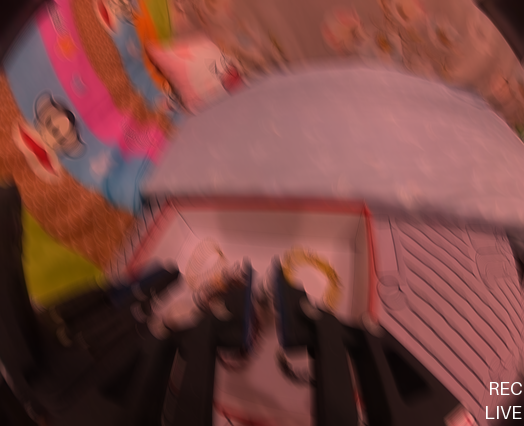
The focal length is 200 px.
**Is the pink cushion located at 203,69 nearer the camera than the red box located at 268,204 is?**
no

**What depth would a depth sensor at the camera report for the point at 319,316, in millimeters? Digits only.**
71

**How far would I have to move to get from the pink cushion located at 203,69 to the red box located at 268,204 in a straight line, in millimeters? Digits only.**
750

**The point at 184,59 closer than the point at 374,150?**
no

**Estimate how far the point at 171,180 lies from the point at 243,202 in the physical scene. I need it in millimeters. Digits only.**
198

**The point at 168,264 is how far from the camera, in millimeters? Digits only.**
238

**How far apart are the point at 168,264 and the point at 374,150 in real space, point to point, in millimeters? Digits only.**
333

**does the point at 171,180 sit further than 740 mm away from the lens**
no

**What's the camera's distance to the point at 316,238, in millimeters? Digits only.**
219

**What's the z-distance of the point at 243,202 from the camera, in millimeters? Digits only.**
211

